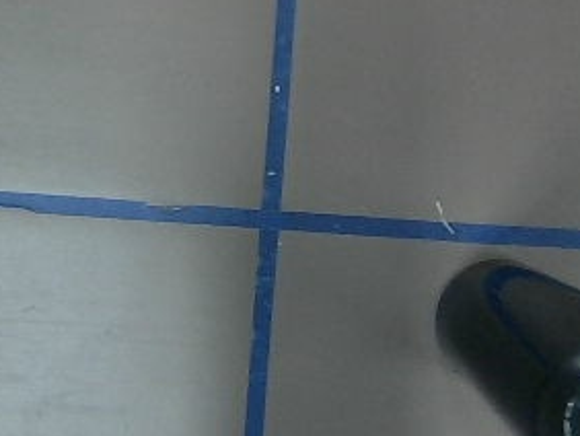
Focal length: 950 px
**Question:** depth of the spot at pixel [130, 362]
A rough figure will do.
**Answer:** 19 inches

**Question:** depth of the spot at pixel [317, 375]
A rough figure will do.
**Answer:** 20 inches

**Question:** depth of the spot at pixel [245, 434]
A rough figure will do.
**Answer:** 20 inches

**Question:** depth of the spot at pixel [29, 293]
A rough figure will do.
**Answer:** 19 inches

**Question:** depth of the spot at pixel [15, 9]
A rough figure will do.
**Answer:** 18 inches

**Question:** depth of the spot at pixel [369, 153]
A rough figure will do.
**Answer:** 19 inches

